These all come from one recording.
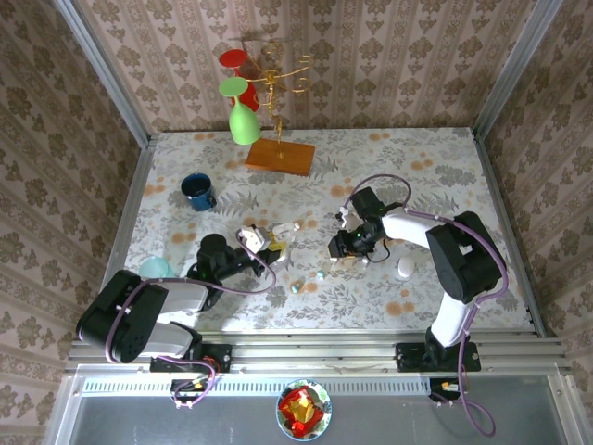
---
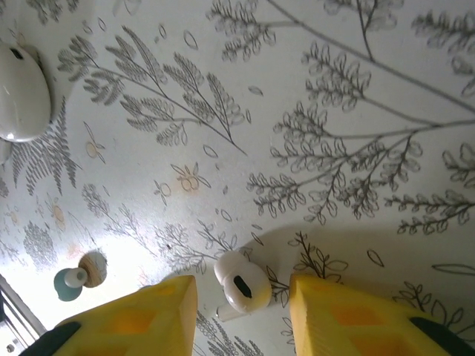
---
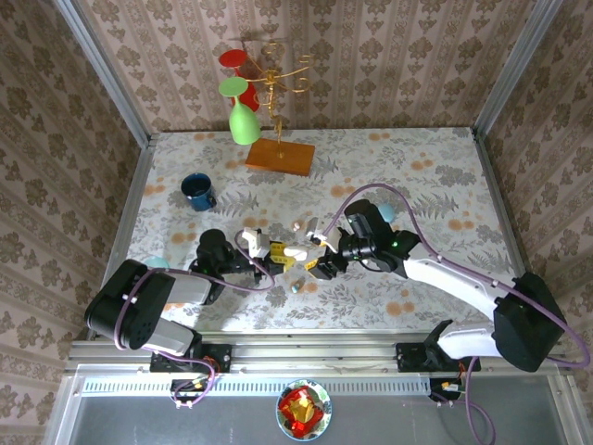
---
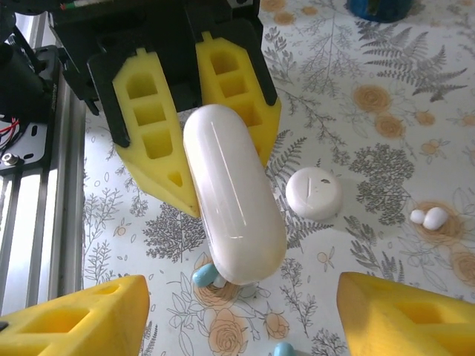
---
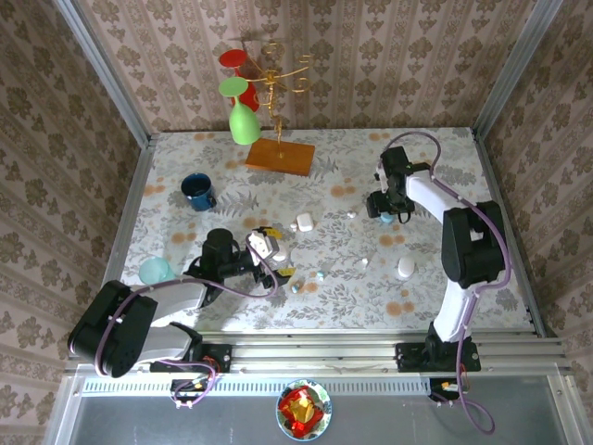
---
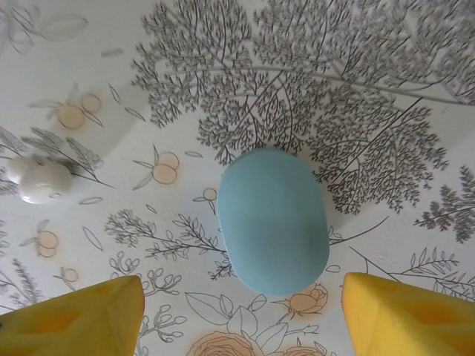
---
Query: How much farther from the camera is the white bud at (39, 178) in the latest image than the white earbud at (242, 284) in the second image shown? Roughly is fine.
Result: 2 centimetres
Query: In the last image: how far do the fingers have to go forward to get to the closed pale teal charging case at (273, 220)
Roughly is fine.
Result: 2 centimetres
